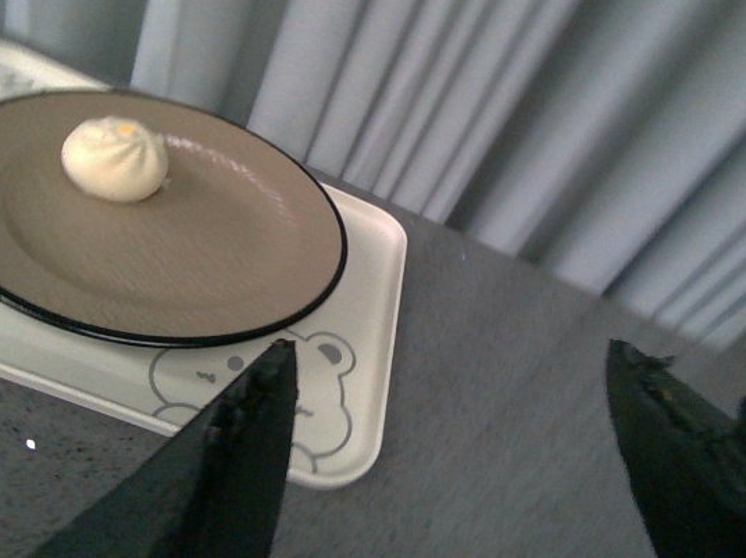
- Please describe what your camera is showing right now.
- A pale bun sits on a brownish plate with a dark rim, and the plate rests on a cream tray with a cartoon bear drawn on it. The tray is on a dark grey speckled surface in front of hanging grey curtains. Parts of my dark gripper show blurrily at the lower edges of the view.
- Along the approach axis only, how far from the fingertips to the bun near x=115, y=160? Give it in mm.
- About 219 mm.
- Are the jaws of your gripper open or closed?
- Open.
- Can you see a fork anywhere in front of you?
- No, there isn't one.
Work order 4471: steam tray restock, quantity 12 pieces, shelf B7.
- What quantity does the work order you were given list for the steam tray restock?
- 12 pieces
